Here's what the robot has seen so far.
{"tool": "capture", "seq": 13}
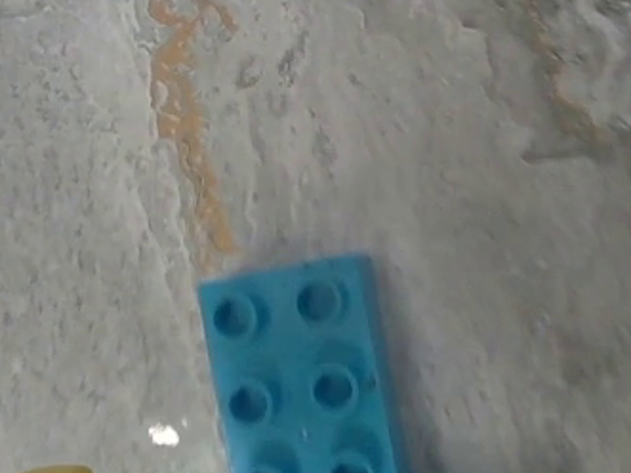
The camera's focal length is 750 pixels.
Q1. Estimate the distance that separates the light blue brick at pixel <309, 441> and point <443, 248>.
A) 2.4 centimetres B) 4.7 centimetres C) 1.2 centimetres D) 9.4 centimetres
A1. B) 4.7 centimetres

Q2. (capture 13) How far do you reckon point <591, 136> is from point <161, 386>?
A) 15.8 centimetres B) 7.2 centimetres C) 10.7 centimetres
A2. C) 10.7 centimetres

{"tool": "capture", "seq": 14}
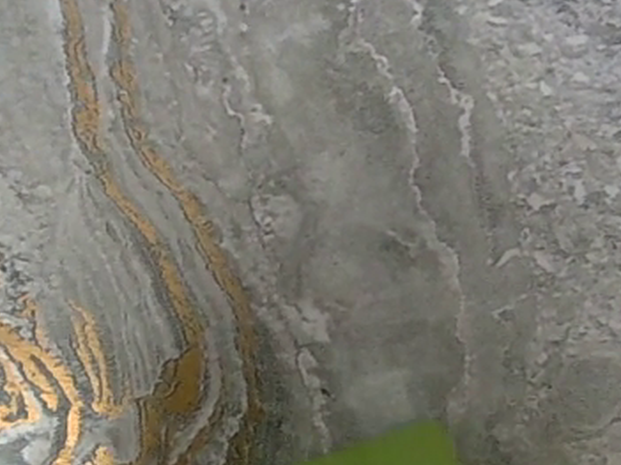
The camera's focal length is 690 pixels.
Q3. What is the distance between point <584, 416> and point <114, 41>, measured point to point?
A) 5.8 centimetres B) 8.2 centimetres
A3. B) 8.2 centimetres

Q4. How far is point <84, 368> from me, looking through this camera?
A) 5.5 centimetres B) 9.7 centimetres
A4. B) 9.7 centimetres

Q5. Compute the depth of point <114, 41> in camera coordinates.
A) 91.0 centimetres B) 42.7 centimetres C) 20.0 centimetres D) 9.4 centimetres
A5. D) 9.4 centimetres

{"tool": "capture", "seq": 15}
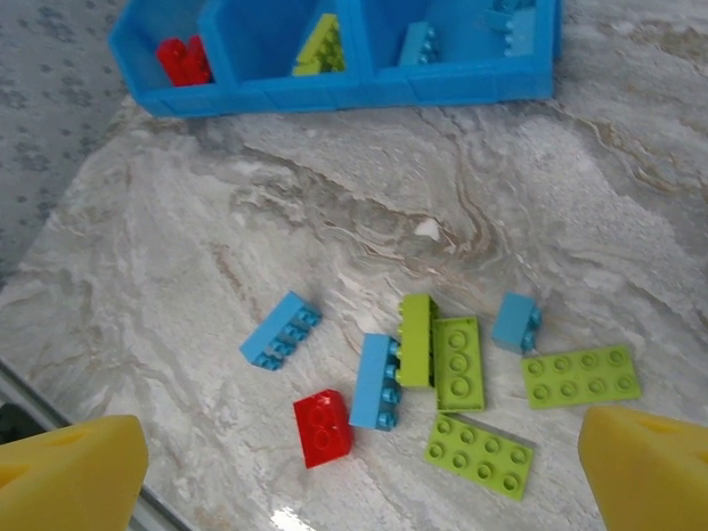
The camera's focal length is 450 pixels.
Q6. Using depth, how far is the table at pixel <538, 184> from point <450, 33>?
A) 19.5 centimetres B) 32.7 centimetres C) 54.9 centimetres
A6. A) 19.5 centimetres

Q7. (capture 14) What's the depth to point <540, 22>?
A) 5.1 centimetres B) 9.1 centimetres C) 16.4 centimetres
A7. B) 9.1 centimetres

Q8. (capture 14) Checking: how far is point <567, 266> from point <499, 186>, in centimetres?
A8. 1.4 centimetres.

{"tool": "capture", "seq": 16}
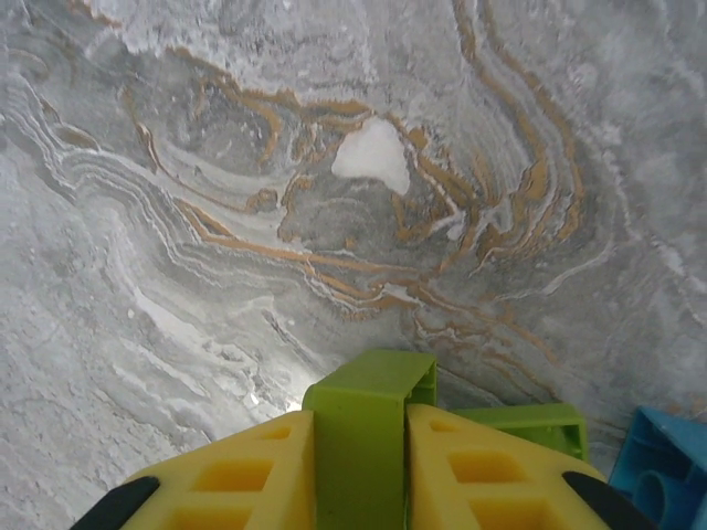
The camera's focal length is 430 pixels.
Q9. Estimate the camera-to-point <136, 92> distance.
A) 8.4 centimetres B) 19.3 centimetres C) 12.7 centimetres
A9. C) 12.7 centimetres

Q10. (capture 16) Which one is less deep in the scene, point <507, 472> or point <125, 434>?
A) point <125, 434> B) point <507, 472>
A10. B) point <507, 472>

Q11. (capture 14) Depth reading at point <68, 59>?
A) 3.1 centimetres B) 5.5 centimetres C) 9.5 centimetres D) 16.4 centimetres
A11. C) 9.5 centimetres

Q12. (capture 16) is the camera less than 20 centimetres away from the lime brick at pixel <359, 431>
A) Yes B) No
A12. A) Yes

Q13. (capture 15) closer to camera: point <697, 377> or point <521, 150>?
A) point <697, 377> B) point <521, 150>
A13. A) point <697, 377>

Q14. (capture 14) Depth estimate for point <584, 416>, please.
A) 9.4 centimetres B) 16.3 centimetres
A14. A) 9.4 centimetres

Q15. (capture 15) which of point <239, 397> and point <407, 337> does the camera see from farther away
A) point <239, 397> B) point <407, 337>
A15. A) point <239, 397>

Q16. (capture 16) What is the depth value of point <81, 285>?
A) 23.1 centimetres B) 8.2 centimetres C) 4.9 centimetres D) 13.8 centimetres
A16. D) 13.8 centimetres

